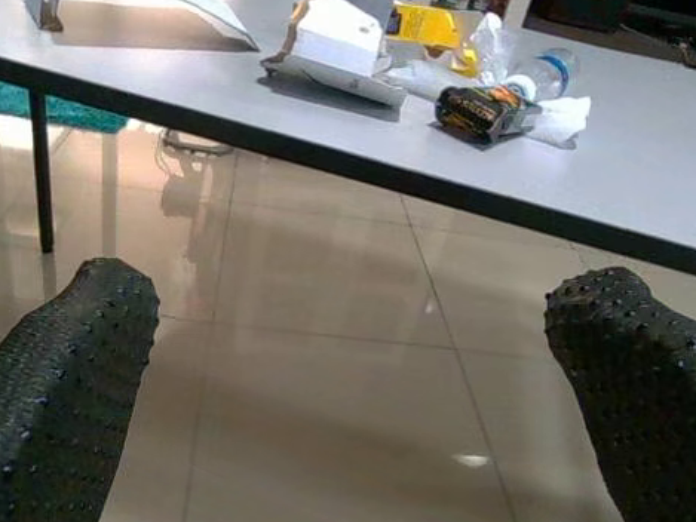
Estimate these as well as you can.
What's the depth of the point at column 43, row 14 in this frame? 46.6 centimetres
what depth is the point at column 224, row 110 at 41.9 centimetres
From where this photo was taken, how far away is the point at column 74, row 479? 7.0 centimetres
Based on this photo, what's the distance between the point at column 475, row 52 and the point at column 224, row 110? 22.5 centimetres
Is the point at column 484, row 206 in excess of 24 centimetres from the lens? Yep
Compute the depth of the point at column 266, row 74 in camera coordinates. 49.2 centimetres
